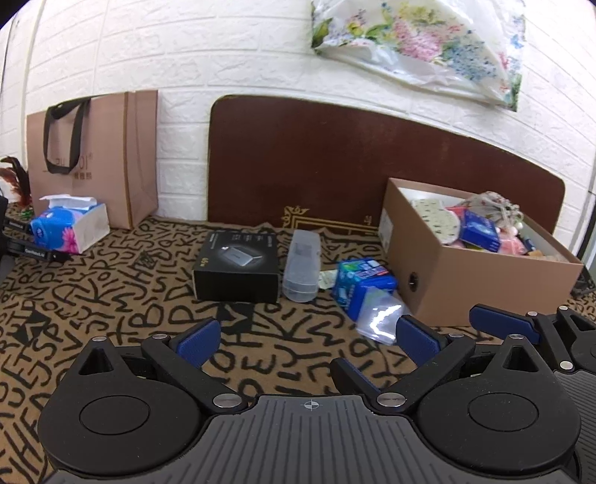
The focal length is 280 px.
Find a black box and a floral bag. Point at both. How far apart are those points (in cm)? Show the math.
Black box: pixel (238, 268), depth ≈ 30.9 cm
Floral bag: pixel (428, 40), depth ≈ 36.3 cm
Offset in the image plane ≈ 50.5 cm
Depth offset = 36.3 - 30.9 = 5.4 cm
Total distance = √(offset in the image plane² + depth offset²) = √(50.5² + 5.4²) = 50.8 cm
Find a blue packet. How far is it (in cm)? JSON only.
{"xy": [363, 285], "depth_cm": 29.9}
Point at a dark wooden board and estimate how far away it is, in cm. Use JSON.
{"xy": [372, 163], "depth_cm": 49.1}
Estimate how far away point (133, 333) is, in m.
0.25
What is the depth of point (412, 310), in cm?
32.8
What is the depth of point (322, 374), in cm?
24.4
